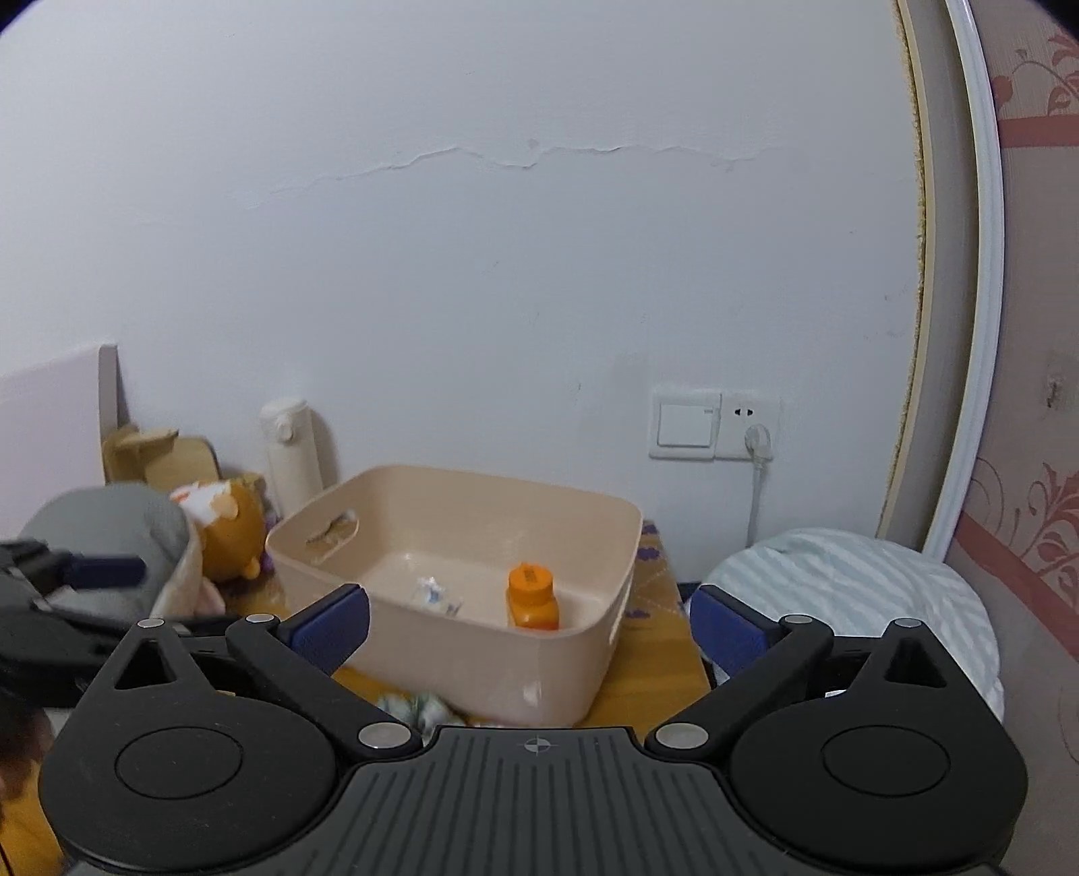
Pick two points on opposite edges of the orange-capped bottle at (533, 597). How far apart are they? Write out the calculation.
Actual span ≈ 3.9 cm
Opposite edges: (507, 597), (554, 597)
Span in pixels = 554 − 507 = 47 px
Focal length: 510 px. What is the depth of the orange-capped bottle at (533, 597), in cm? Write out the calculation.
Depth = focal length × actual span / span in pixels = 510 × 3.9 / 47 = 42.3 cm
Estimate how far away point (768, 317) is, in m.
0.558
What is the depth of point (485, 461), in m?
0.641
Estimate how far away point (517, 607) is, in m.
0.406
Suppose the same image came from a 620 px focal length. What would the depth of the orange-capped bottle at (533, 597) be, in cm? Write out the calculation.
Depth = focal length × actual span / span in pixels = 620 × 3.9 / 47 = 51.4 cm
